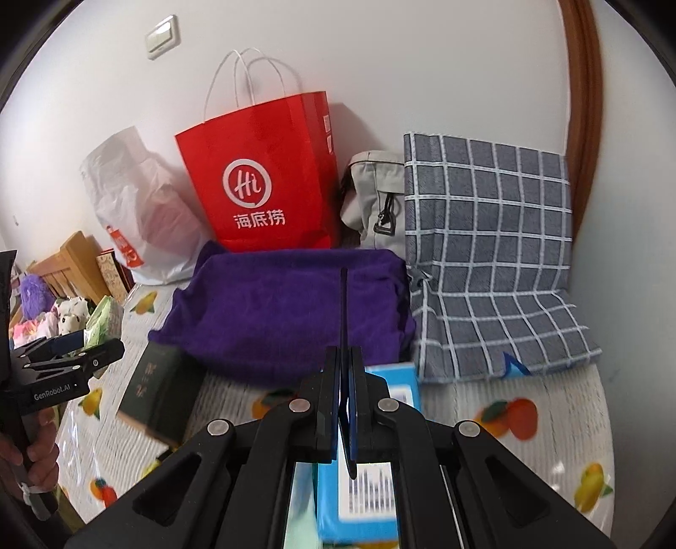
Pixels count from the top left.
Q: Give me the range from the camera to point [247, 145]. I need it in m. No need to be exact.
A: Its depth is about 0.32 m.
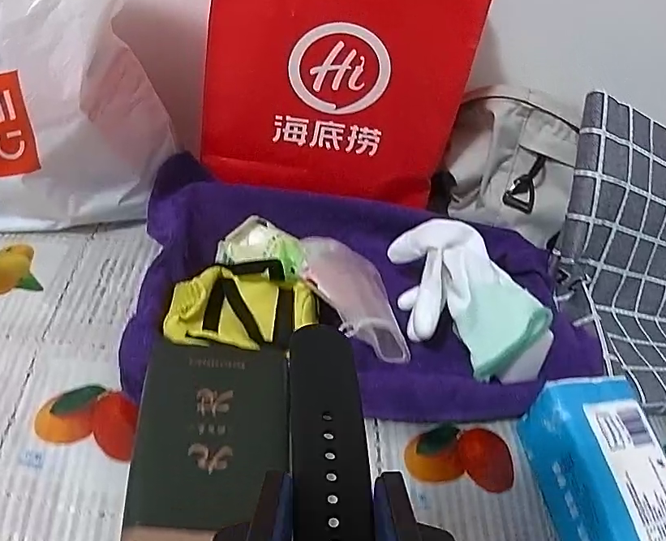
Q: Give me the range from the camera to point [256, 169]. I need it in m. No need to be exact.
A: Its depth is about 0.47 m.
